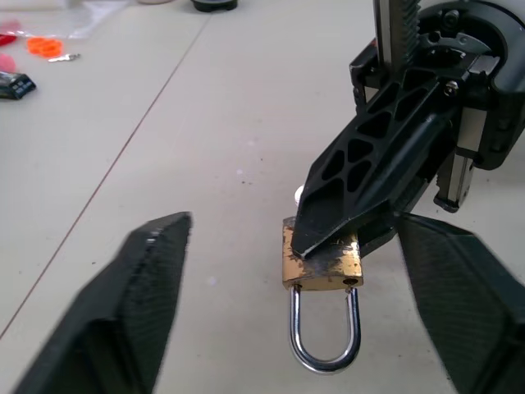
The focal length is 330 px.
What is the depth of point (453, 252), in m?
0.071
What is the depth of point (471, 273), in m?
0.065
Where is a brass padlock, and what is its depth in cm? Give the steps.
Position in the image: (332, 268)
Edge pixels: (321, 373), (323, 245)
Size in the image = √((323 − 321)² + (373 − 245)²) = 128 px
Actual size ≈ 3.6 cm
Distance = focal length × actual size / size in the image = 330 × 3.6 / 128 = 9.3 cm
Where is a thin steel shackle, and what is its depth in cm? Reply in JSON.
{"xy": [325, 367], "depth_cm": 9.1}
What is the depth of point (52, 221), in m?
0.210
